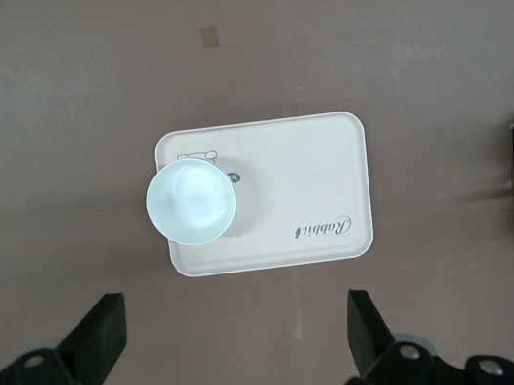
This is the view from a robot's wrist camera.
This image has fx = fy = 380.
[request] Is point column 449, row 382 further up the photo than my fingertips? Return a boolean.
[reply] False
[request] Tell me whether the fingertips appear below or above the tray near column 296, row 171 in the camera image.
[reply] Below
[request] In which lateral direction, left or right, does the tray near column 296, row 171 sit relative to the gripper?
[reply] right
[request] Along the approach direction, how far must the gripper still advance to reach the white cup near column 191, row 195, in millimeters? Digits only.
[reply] 375
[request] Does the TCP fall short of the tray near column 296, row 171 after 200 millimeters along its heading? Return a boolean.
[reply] True
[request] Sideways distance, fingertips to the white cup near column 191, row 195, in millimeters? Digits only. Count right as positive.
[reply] -92
